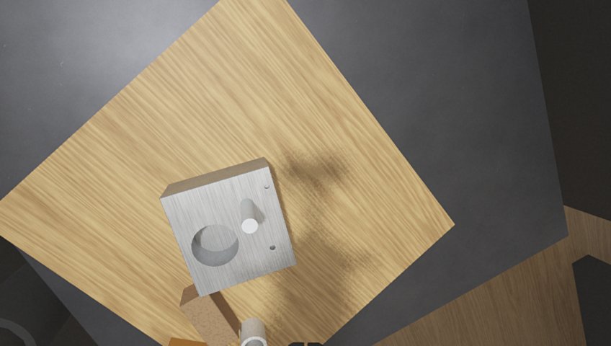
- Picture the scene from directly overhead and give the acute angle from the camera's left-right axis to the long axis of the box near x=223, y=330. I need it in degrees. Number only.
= 65
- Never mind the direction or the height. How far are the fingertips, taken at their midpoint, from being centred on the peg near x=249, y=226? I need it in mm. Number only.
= 29
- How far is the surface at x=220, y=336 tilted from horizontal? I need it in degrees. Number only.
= 0
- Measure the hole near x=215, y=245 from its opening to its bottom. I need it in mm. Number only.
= 34
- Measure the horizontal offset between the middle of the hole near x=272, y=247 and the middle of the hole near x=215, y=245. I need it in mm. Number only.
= 60
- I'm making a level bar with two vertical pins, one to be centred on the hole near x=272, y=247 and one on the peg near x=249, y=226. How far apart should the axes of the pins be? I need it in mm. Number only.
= 57
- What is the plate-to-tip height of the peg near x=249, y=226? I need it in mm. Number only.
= 56
